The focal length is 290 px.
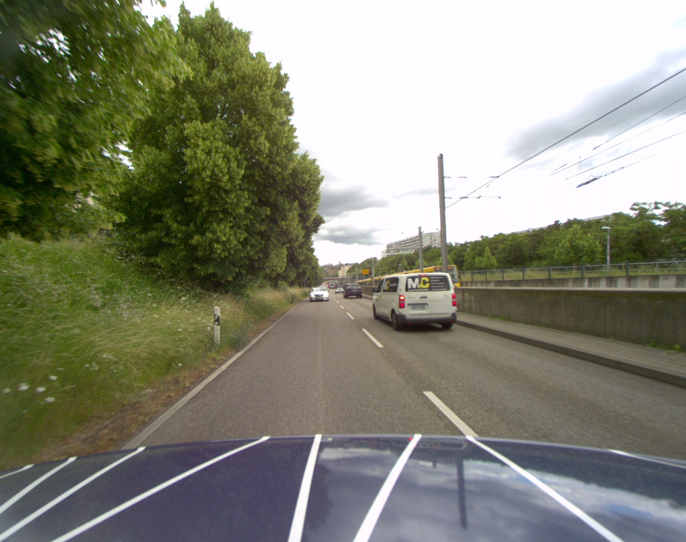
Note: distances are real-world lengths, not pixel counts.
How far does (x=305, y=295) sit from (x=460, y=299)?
34582 millimetres

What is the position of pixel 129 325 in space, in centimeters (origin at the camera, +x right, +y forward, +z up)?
(-489, 624, -124)

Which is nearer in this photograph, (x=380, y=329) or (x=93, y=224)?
(x=93, y=224)

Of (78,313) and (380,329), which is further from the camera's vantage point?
(380,329)

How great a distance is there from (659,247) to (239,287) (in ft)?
191

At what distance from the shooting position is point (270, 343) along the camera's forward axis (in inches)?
336

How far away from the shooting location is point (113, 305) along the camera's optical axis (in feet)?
23.9

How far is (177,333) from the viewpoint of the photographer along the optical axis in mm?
6388

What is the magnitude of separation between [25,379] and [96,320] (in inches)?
134

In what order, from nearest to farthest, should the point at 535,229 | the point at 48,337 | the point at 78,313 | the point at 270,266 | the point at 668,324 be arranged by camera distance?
the point at 48,337, the point at 668,324, the point at 78,313, the point at 270,266, the point at 535,229

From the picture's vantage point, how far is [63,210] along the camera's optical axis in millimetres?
3000

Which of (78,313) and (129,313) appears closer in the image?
(78,313)

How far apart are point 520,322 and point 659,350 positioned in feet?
11.7

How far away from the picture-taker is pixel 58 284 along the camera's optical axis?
6.64 m

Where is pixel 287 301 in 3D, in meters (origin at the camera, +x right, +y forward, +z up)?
(-4.82, 24.50, -2.61)

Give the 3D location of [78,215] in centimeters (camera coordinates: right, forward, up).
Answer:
(-301, 313, 63)

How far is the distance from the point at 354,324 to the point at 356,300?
57.7 feet

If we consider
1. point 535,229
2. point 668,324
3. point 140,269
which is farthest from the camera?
point 535,229

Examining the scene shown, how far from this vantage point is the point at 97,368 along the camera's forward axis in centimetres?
404

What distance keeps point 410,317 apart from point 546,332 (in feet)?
11.8

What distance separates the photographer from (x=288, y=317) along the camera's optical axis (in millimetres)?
15408

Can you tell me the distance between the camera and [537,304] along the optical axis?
8543 mm

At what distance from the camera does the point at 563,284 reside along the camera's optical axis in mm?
20327
